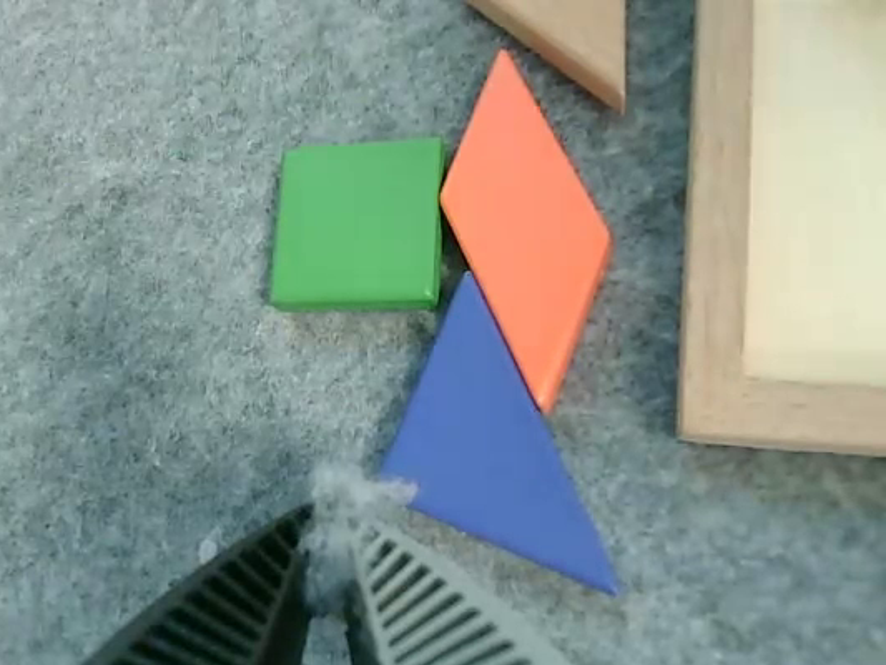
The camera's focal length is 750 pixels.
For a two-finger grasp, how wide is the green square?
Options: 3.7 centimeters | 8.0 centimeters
3.7 centimeters
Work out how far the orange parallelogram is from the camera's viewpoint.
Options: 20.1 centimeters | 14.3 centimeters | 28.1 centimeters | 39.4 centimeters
14.3 centimeters
